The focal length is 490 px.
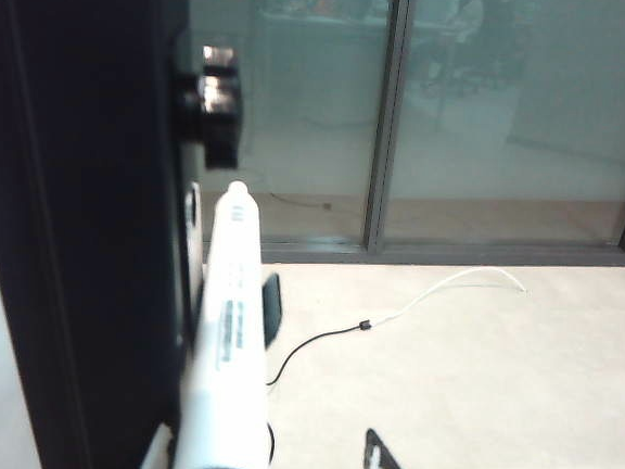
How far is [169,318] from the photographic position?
0.308 ft

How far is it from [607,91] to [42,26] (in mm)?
1800

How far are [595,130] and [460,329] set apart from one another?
2.575 ft

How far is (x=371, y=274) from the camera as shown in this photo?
172.0 cm

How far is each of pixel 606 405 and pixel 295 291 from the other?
91.7cm

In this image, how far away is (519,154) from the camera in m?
1.62

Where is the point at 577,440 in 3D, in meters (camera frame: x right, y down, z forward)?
(0.644, 0.499, 1.192)

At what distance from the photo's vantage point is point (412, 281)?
1.69m

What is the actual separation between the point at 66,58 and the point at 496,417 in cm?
134.0

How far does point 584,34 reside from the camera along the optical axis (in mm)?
1455

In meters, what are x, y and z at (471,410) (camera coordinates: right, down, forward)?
(0.394, 0.437, 1.219)

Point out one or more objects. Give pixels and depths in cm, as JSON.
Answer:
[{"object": "black post", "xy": [91, 236], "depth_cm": 8.6}, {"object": "marker pen", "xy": [224, 342], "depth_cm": 10.8}]

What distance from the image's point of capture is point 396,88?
1.48 m

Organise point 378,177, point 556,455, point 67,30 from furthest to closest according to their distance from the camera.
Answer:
1. point 378,177
2. point 556,455
3. point 67,30

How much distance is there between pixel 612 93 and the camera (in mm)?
1549

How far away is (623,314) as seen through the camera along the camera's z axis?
1.60 meters

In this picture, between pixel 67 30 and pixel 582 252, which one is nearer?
pixel 67 30

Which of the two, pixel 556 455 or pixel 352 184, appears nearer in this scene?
pixel 556 455
